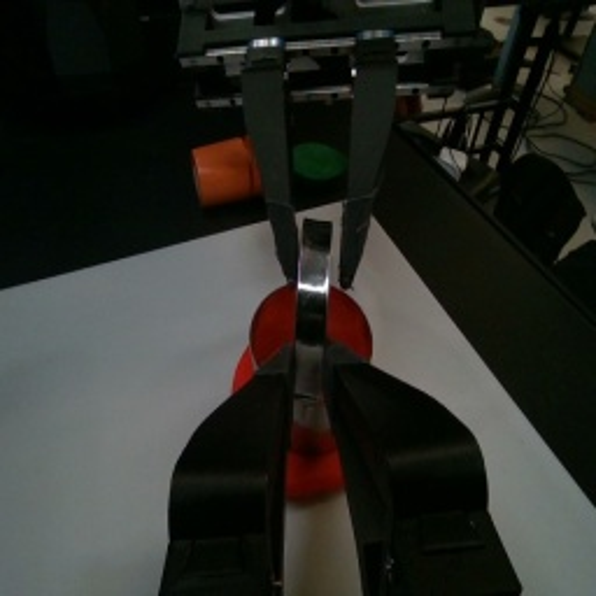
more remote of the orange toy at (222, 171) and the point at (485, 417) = The orange toy at (222, 171)
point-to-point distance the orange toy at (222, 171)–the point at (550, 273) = 25 cm
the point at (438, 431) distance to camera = 8 cm
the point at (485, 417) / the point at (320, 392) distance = 11 cm
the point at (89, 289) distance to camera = 23 cm
